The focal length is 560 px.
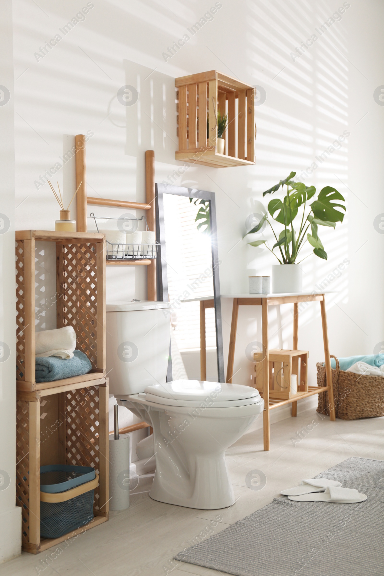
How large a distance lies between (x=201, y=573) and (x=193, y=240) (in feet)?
5.36

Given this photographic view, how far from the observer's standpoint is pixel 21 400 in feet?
6.07

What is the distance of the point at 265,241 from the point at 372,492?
5.08 ft

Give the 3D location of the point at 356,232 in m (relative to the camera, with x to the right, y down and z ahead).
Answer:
(1.41, -0.48, 4.78)

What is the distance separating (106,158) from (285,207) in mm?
1345

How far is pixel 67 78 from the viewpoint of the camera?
2244 mm

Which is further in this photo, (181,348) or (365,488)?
(181,348)

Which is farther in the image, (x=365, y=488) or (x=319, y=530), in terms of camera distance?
(x=365, y=488)

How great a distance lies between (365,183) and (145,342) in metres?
3.39

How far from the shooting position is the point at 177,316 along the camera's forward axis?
277 centimetres

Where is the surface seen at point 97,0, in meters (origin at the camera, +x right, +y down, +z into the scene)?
(-0.40, -1.22, 2.37)

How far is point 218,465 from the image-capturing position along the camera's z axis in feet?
7.19

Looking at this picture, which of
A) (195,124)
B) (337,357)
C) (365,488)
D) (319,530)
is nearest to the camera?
(319,530)

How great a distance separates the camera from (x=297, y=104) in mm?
3955

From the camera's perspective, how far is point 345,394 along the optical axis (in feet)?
11.9

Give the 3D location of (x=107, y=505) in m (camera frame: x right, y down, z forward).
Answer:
(-0.32, 0.81, 2.07)

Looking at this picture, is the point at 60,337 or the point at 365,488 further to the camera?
the point at 365,488

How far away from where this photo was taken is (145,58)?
2631mm

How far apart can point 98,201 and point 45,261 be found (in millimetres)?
360

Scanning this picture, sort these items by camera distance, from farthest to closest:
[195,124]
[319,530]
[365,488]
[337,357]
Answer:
[337,357] → [195,124] → [365,488] → [319,530]

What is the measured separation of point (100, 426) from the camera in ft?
6.82

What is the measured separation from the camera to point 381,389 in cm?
364

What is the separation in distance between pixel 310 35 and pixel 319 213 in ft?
5.05
